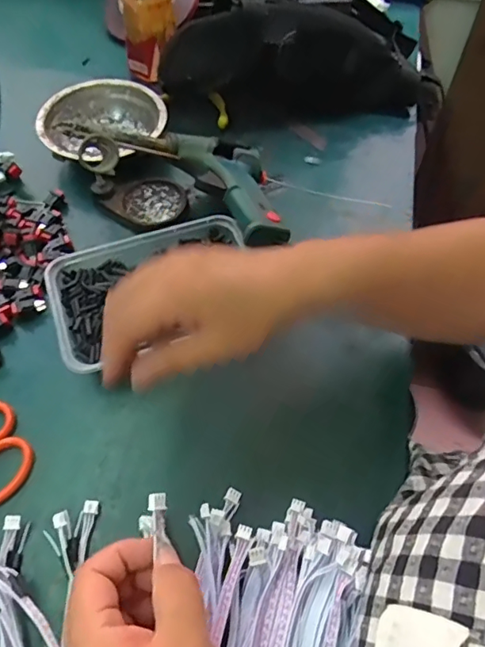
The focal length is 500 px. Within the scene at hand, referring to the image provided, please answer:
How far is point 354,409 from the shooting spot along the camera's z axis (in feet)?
1.242

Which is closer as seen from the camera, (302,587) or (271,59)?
(302,587)

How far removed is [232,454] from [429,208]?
2.685 ft

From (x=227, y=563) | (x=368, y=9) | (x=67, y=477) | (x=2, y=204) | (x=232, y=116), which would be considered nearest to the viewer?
(x=227, y=563)

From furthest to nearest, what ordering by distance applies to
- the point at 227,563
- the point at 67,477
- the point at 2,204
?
the point at 2,204
the point at 67,477
the point at 227,563

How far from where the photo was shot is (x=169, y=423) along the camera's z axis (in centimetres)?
36.5

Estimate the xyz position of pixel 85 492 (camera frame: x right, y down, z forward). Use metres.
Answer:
(-0.107, 0.116, 0.345)

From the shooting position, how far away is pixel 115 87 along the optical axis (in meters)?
0.528

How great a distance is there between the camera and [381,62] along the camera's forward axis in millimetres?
502

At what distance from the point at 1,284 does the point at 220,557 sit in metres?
0.282

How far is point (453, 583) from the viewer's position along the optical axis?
0.644 ft

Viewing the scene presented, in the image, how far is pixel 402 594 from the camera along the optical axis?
211 millimetres

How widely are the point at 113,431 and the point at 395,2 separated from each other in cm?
58.5

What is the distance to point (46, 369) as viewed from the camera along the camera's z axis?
15.26 inches

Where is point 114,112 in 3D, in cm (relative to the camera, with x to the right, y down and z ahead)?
(-13.9, -22.9, 53.6)

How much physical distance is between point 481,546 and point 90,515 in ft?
0.785

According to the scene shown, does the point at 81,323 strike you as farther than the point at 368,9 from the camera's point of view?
No

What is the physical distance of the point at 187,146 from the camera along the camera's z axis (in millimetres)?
447

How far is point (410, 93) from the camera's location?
1.737 ft

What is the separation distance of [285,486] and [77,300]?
21.0 cm

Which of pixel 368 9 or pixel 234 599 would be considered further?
pixel 368 9

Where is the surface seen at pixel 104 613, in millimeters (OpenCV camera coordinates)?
(-63, 132, 231)

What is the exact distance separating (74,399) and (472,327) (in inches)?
11.11
